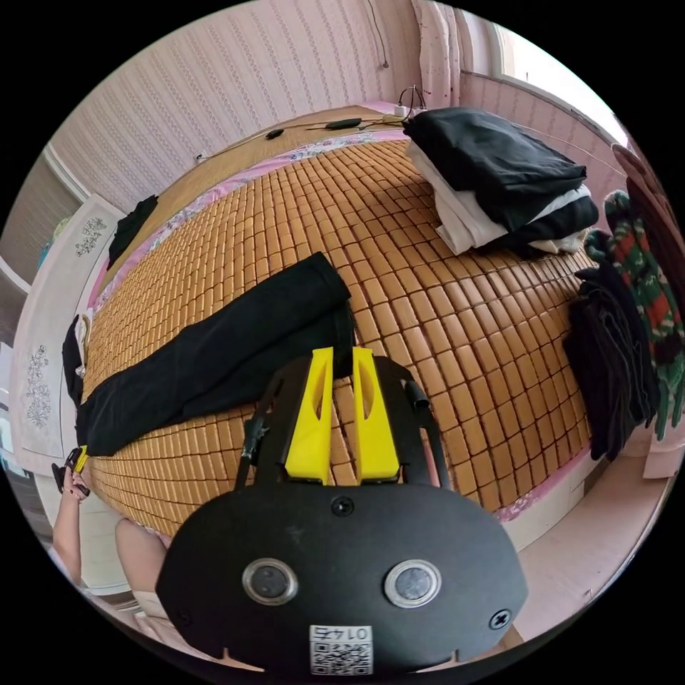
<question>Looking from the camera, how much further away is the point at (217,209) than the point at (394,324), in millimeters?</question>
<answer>Estimated 196 millimeters.</answer>
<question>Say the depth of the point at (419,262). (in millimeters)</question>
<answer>The depth is 248 millimeters.</answer>
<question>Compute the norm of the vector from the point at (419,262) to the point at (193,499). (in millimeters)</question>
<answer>~497 millimeters</answer>
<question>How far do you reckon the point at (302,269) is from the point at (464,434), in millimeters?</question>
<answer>About 287 millimeters.</answer>
